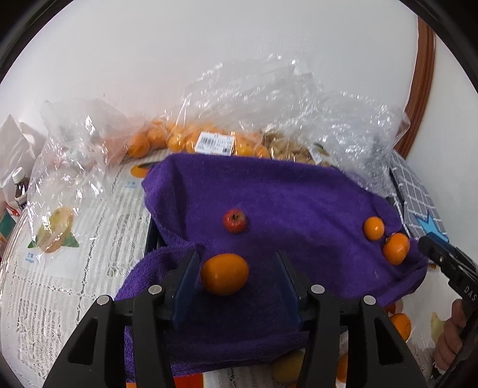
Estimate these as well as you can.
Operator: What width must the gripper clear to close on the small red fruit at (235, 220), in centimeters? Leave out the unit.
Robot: 2.1
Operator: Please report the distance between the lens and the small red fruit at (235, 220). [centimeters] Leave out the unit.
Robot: 17.0
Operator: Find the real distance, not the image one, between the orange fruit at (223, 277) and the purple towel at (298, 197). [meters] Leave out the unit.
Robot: 0.167
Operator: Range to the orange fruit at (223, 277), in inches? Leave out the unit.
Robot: 4.7
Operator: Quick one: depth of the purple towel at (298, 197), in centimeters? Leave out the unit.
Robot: 24.3
